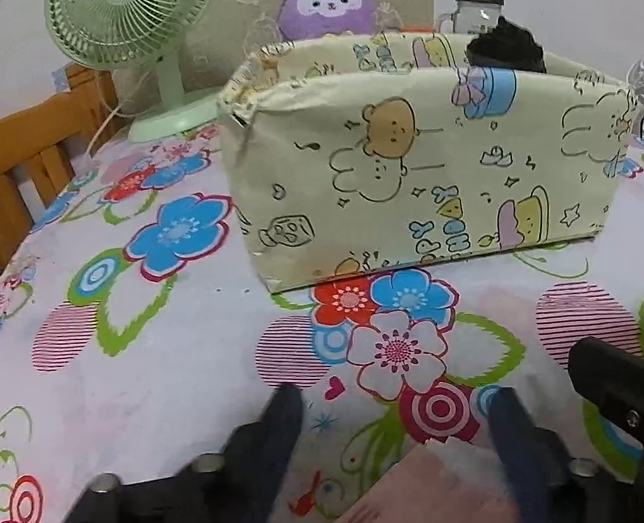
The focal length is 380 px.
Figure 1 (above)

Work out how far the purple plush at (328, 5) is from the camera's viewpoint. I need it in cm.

44.3 cm

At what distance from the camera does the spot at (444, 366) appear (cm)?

14.1 cm

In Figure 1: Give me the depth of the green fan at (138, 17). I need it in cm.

31.8 cm

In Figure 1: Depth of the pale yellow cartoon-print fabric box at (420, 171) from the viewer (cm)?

14.6 cm

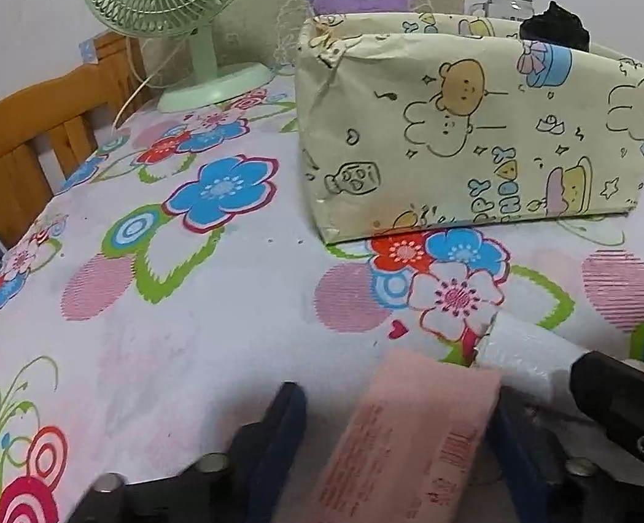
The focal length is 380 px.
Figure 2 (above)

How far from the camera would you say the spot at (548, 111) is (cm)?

13.8 cm

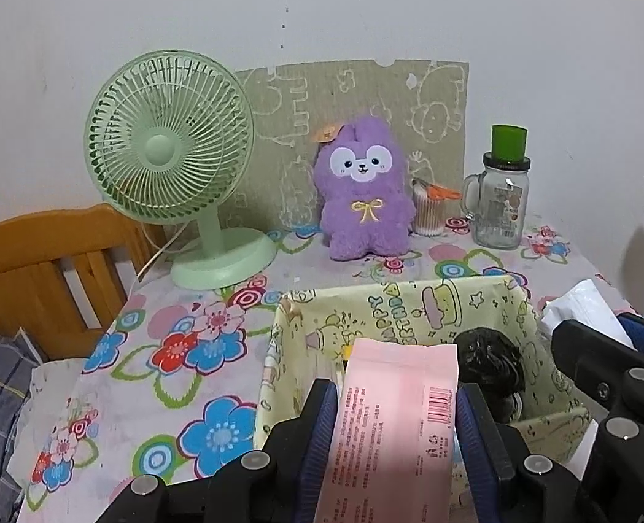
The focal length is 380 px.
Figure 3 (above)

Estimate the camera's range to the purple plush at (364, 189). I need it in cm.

52.6 cm

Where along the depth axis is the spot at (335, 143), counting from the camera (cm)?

55.8 cm

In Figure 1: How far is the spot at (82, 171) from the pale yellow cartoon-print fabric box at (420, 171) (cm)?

46.7 cm

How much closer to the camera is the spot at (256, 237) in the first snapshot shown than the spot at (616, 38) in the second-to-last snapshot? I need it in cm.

35.1 cm

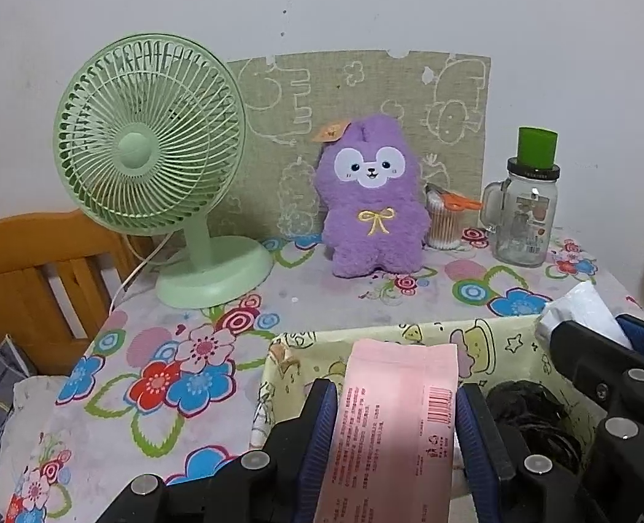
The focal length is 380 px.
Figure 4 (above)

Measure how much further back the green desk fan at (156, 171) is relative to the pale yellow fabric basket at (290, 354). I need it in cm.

10.2 cm

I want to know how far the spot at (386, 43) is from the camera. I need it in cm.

47.1 cm

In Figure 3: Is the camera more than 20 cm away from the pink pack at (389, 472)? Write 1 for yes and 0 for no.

0

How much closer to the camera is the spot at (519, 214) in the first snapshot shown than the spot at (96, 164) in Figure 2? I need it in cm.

19.6 cm

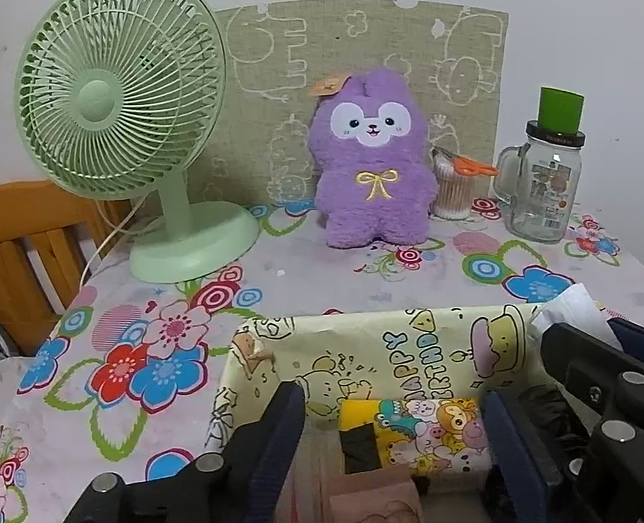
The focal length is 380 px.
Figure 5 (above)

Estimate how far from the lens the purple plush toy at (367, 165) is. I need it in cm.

39.4 cm

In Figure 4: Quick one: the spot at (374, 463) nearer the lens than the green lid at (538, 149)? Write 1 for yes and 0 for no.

1

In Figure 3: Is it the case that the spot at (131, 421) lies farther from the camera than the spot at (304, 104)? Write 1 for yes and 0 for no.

0

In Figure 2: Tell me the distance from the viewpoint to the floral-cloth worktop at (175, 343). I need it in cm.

15.6 cm

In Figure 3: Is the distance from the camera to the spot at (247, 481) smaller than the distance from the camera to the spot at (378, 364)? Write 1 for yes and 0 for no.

1

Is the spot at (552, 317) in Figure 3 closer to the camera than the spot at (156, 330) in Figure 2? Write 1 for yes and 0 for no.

1

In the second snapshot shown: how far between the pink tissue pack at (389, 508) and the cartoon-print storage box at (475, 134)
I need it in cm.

14.5 cm

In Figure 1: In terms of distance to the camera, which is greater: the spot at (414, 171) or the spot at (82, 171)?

The spot at (82, 171)

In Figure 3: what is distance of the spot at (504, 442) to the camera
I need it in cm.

7.5 cm

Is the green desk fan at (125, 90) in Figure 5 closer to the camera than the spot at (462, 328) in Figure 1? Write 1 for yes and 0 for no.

0

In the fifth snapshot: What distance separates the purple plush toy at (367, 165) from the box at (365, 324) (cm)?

25.8 cm

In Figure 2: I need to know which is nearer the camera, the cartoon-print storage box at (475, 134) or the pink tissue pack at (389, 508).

The pink tissue pack

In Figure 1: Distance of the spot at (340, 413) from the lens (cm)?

13.3 cm

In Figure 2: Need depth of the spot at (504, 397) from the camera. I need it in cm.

9.8 cm

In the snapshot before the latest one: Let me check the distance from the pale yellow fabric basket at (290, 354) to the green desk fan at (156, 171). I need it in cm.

23.0 cm

